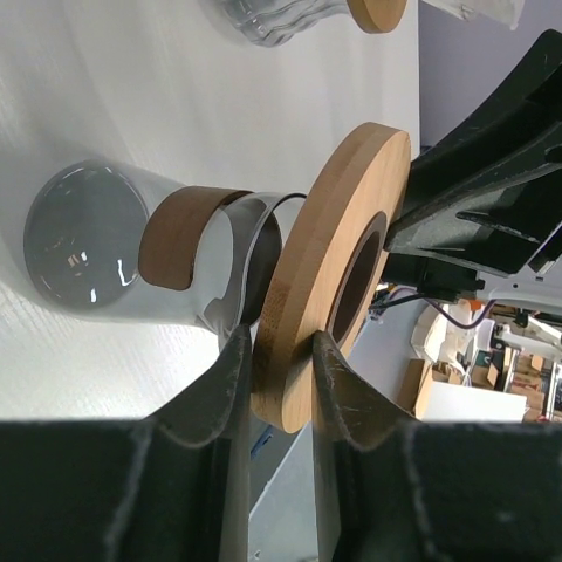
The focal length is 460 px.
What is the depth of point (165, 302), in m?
0.199
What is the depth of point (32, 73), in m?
0.213
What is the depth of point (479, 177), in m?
0.201
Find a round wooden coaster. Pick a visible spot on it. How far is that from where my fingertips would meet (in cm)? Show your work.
Where the fingertips would meet: at (286, 339), depth ~ 14.9 cm
Round wooden coaster: at (330, 264), depth ~ 13.3 cm
Ahead = object depth - fingertip depth = 13.3 - 14.9 = -1.6 cm
Right of the fingertips ~ 1.3 cm
Down from the fingertips ~ -2.4 cm
Total distance = sqrt(ahead**2 + right**2 + down**2) = sqrt((-1.6)**2 + 1.3**2 + (-2.4)**2) = 3.2 cm
